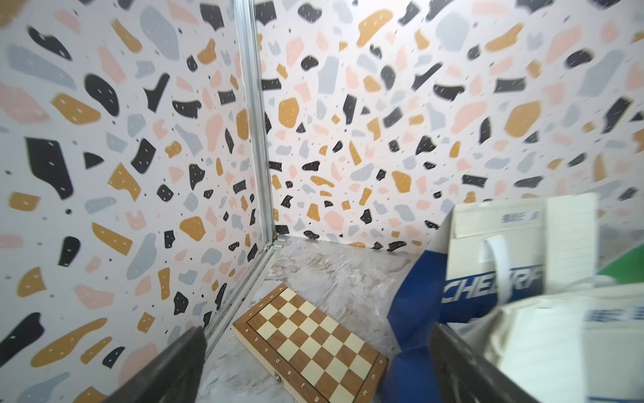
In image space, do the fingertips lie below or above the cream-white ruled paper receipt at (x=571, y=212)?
Below.

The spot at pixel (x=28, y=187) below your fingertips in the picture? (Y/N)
N.

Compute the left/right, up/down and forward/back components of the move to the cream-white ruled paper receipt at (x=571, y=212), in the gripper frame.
293 millimetres right, 31 millimetres down, 169 millimetres forward.

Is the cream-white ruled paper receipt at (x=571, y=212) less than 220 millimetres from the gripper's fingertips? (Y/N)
N.

